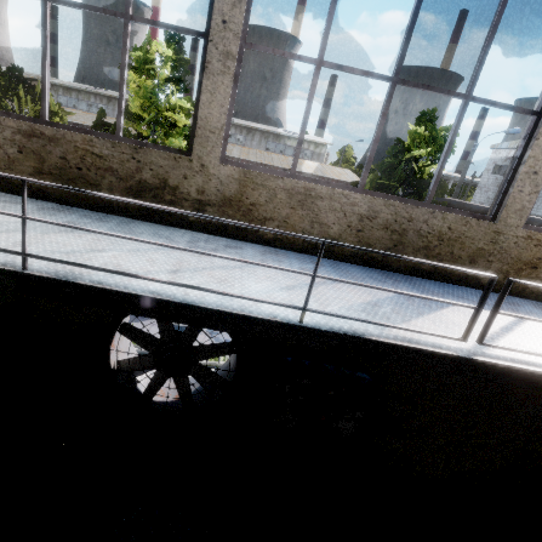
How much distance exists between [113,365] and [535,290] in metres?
6.29

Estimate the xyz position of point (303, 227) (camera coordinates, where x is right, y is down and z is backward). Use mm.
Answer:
(414, -558, -5337)

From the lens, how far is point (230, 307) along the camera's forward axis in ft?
9.89

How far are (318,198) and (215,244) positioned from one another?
149cm

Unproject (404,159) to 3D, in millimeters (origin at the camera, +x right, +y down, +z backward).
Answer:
(6744, -5607, -21389)

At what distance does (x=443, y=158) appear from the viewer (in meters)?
5.29

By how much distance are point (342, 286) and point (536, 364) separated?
5.97ft

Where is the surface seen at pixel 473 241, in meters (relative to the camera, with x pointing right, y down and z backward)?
(2.70, -0.36, -5.56)

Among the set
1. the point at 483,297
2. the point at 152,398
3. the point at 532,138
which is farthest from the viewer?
the point at 152,398

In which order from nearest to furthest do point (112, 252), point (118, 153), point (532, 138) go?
point (112, 252) < point (118, 153) < point (532, 138)

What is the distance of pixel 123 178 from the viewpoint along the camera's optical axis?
4.99 m

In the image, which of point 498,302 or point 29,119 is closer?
point 498,302

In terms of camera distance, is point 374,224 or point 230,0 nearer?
point 230,0

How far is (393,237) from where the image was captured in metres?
5.47

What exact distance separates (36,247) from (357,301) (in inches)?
119

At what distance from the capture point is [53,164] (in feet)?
16.0

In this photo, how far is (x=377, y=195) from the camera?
5.36 metres

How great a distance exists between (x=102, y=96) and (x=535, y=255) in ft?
159

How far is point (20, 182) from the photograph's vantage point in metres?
4.90

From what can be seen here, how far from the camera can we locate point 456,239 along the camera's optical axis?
5539mm

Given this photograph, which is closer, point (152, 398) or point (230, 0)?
point (230, 0)

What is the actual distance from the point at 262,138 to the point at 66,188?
4641 cm

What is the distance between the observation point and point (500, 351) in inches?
138
